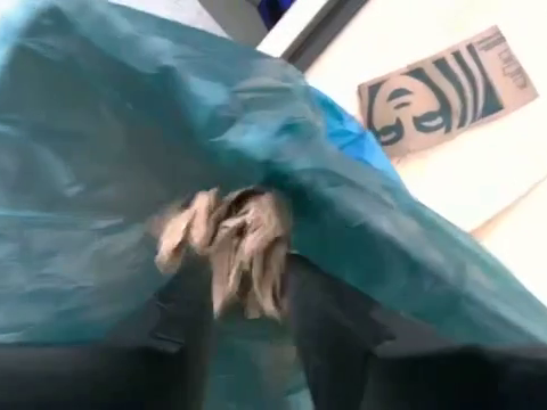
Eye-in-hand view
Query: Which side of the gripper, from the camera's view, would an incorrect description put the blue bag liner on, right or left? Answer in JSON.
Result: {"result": "right"}
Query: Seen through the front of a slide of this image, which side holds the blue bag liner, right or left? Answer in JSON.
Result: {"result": "left"}
